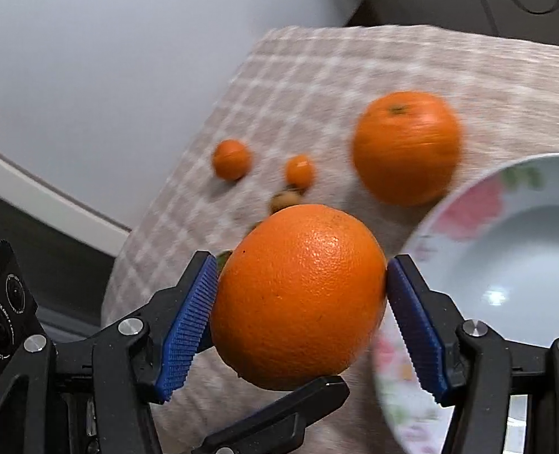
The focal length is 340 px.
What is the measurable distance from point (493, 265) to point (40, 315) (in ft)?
2.274

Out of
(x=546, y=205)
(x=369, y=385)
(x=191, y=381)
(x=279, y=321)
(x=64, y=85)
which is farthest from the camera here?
(x=64, y=85)

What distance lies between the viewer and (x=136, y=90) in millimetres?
380

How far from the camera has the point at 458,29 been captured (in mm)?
492

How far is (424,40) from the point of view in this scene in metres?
0.258

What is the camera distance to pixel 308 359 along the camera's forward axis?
10.7 centimetres

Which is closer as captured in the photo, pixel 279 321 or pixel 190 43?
pixel 279 321

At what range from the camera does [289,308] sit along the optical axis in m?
0.107

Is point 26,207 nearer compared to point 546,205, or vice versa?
point 546,205

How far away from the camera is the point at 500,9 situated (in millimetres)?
385

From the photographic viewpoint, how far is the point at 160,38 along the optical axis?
0.368 meters

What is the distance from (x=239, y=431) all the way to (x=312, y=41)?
0.382 meters

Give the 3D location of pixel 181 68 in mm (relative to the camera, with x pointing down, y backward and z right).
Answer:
(-204, -403, -133)

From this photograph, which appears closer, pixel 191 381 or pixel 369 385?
pixel 369 385

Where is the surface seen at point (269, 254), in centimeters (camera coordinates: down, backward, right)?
(1.0, -11.8, -0.4)

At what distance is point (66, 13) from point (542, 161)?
1.514 ft

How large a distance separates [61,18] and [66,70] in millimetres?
64

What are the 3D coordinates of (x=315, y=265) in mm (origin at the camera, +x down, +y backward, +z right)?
(13, -112, 12)

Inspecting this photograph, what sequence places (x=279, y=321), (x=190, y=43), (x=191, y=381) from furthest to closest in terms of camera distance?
(x=190, y=43) > (x=191, y=381) > (x=279, y=321)

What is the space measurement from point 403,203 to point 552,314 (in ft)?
0.378

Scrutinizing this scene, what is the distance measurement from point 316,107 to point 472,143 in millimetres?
155

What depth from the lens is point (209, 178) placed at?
36.4 cm

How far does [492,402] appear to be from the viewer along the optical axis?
0.173ft
